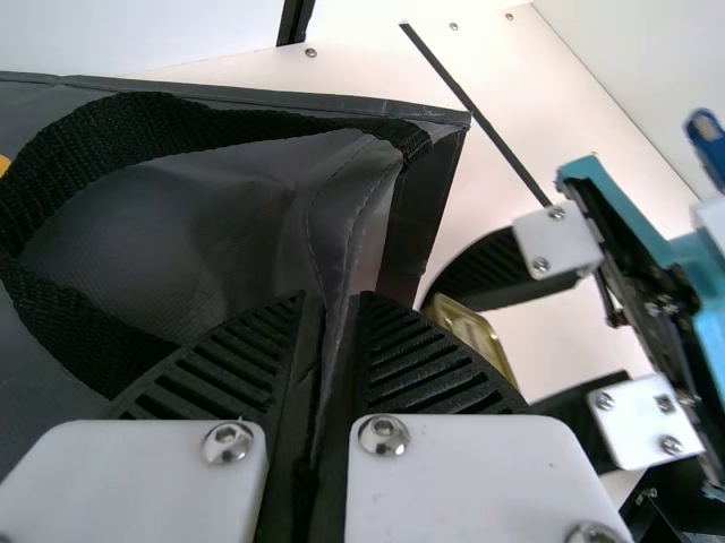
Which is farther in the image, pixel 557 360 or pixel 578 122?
pixel 578 122

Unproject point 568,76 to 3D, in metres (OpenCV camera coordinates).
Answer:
(0.327, -0.300, 0.698)

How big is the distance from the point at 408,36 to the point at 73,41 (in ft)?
1.32

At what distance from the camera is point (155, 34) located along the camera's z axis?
1.334 ft

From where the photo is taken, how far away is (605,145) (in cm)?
65.1

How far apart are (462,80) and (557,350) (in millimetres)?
372

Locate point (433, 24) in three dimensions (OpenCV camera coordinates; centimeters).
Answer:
(10.1, -34.5, 62.9)

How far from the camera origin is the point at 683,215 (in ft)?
2.11

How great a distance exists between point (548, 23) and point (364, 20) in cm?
38.5

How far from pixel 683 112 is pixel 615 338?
397 mm

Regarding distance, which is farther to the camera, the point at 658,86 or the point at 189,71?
the point at 658,86

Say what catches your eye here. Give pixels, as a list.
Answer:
- black handle (126, 126)

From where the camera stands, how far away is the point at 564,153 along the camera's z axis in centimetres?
60.6

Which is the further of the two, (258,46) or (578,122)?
(578,122)

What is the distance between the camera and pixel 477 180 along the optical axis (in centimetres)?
52.3

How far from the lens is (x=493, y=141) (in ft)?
1.86

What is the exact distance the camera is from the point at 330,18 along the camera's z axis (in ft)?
1.70

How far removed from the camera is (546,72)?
2.231 ft
